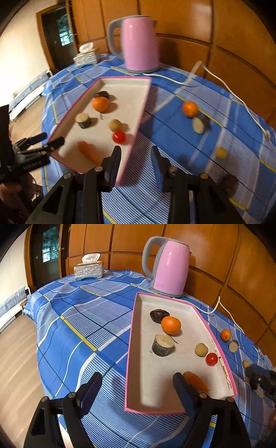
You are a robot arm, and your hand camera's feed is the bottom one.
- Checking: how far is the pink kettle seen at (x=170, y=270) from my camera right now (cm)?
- 29.4 cm.
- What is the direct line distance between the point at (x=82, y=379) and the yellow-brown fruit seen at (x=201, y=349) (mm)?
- 215 mm.
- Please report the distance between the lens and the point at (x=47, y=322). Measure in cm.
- 20.9 cm.
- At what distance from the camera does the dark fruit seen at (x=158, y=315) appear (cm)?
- 21.5 cm.
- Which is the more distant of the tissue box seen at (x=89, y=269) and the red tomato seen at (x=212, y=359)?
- The tissue box.
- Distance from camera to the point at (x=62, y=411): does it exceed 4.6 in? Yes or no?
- No.
